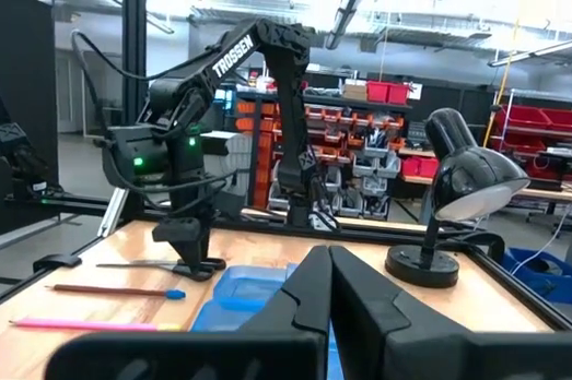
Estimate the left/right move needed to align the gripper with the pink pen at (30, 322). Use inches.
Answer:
left: 11.8 inches
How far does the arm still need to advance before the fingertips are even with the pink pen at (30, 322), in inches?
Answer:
8.5 inches
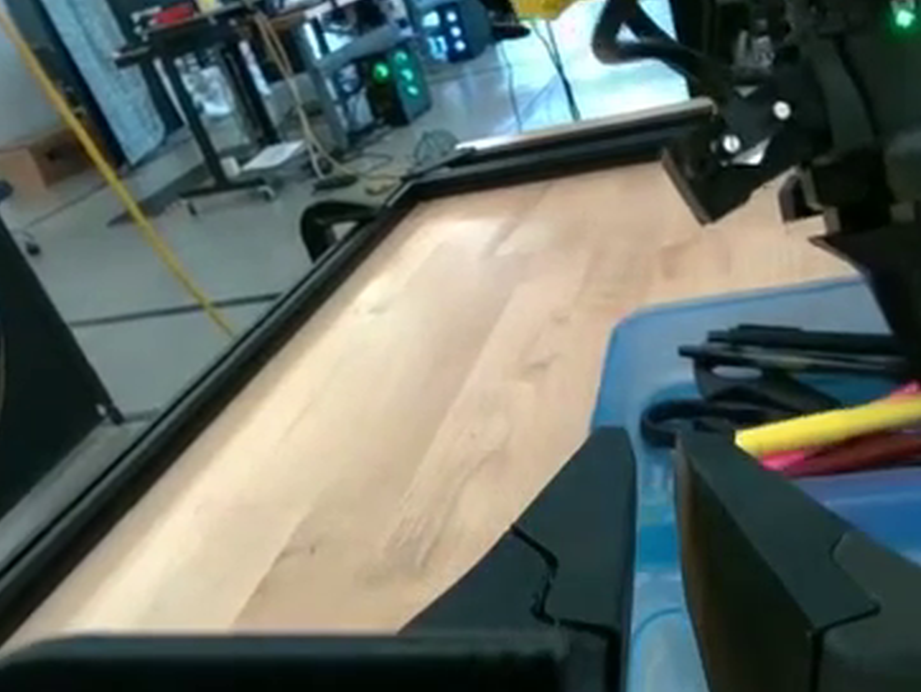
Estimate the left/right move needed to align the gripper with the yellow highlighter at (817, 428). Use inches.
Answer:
right: 3.3 inches
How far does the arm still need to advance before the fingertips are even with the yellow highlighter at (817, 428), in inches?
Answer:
7.2 inches
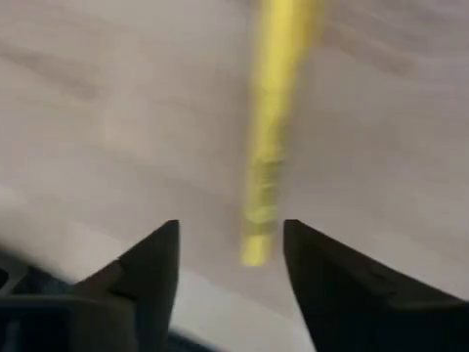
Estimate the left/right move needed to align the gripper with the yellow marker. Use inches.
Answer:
right: 0.7 inches
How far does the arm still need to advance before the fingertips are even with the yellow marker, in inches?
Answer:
0.6 inches
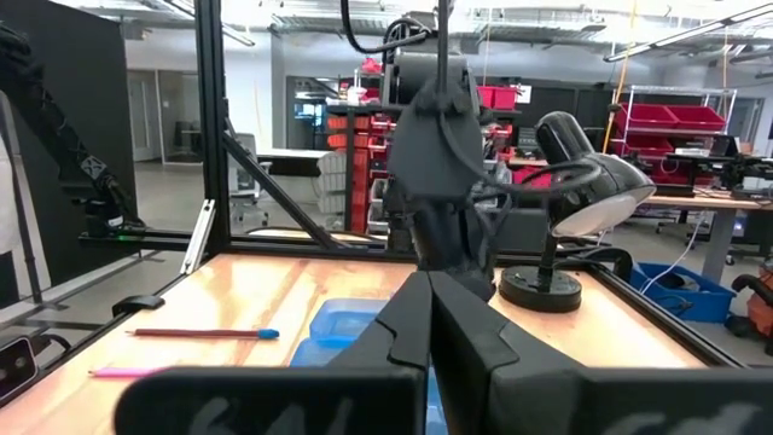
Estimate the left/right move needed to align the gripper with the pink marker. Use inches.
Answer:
left: 11.4 inches
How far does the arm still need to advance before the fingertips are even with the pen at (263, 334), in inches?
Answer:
11.6 inches
